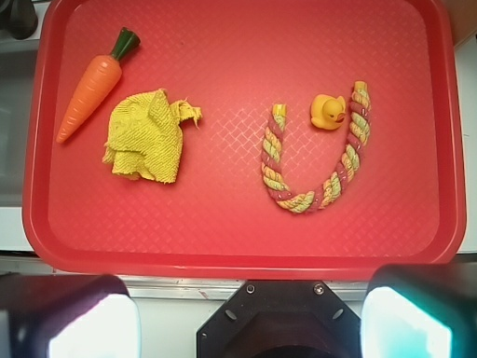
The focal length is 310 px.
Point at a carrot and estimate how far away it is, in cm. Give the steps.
Position in the image: (90, 94)
Endpoints: (57, 142), (131, 30)
Apparent size = √((131 − 57)² + (142 − 30)²) = 134 px
True size ≈ 12.8 cm
Depth = focal length × true size / apparent size = 310 × 12.8 / 134 = 29.6 cm
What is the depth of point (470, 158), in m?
0.306
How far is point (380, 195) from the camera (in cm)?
28.8
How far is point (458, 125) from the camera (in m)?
0.286
